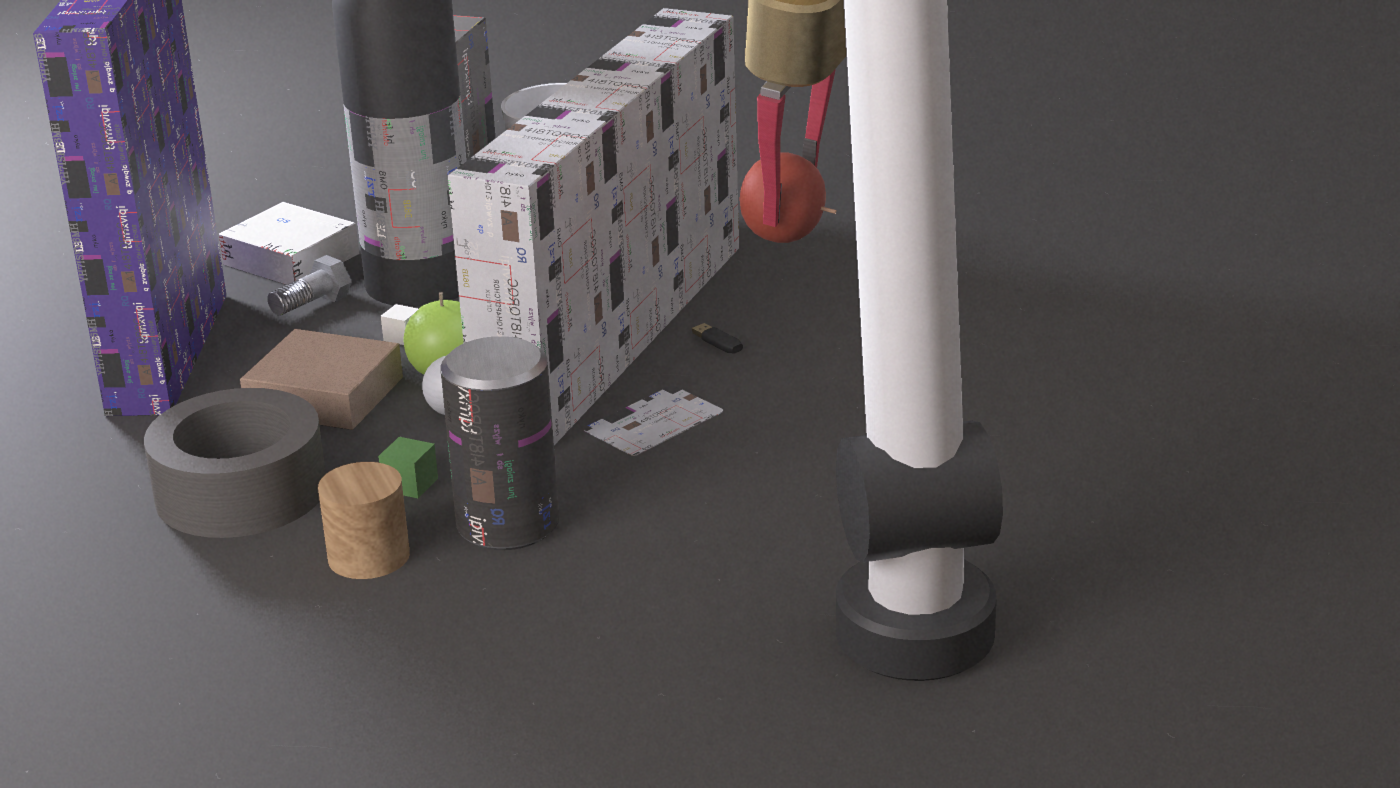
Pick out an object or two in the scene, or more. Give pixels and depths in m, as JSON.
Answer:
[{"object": "cylinder", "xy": [364, 520], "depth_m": 1.335}]

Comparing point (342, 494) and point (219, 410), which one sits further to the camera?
point (219, 410)

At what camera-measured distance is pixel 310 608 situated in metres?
1.329

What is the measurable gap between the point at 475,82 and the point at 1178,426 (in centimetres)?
63.1

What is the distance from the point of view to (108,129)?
1.442 m

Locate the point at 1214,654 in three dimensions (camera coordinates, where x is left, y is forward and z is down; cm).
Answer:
(-29.6, 125.8, 15.0)

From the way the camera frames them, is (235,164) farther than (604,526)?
Yes

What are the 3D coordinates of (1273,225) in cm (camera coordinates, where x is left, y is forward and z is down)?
(-46.3, 176.6, -13.6)

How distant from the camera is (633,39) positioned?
63.97 inches

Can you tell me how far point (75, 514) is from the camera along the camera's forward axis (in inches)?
56.44

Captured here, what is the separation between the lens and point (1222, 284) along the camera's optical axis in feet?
5.497

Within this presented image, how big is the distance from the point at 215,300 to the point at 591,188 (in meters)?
0.365

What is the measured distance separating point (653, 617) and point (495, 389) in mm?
167

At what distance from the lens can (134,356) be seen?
152.4cm

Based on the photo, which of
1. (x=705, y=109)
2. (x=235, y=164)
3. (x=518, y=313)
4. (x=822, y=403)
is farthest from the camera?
(x=235, y=164)

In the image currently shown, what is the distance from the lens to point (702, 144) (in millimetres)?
1650

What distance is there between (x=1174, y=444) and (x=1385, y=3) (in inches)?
37.46

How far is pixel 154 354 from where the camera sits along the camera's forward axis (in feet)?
4.998
